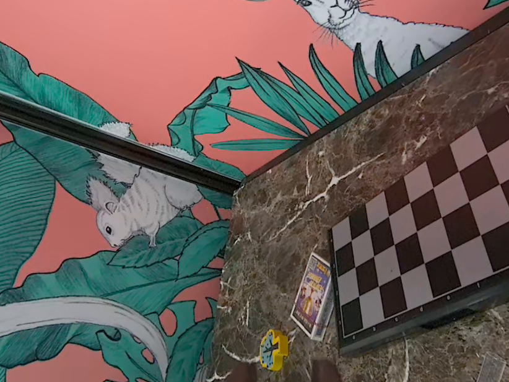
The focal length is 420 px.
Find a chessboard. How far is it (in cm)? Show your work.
Location: (475, 233)
Endpoints: (411, 171), (477, 310)
Size in the image = sqrt((477 - 411)^2 + (310 - 171)^2) = 154 px
Real size ≈ 14.2 cm
Depth = focal length * real size / size in the image = 420 * 14.2 / 154 = 38.7 cm
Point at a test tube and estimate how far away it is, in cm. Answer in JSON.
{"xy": [491, 364], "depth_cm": 34.8}
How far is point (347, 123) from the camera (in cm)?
64.2
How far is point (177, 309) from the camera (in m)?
0.825
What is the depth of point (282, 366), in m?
0.588
